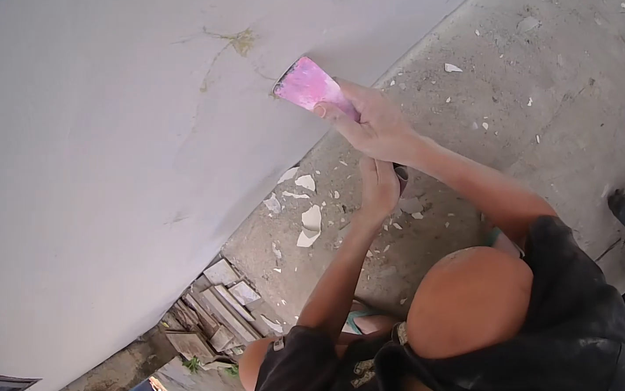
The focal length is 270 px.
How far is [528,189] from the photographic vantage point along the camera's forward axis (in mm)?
252

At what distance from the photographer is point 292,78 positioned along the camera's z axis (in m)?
0.24

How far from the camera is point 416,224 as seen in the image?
1.727 ft

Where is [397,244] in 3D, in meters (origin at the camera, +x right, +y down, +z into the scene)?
(0.183, 0.109, 0.563)

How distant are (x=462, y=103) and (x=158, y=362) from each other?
2.08m

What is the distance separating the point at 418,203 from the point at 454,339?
1.265 ft

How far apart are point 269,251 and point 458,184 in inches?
22.42

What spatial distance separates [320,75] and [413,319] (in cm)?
23.7

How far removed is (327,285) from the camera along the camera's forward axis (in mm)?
367

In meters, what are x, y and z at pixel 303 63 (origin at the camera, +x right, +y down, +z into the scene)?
(-0.011, -0.122, 0.230)

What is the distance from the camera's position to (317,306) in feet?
1.20

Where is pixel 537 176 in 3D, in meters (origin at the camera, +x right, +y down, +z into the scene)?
(0.422, -0.030, 0.377)

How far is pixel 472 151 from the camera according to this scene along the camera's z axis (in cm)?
42.7

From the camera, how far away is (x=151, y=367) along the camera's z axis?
130.6 centimetres

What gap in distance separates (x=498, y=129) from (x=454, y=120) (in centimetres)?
8.7

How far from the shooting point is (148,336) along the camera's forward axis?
4.456 feet

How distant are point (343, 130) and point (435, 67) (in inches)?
11.06

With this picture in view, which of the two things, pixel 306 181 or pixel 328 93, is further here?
pixel 306 181

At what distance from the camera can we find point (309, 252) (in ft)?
2.26
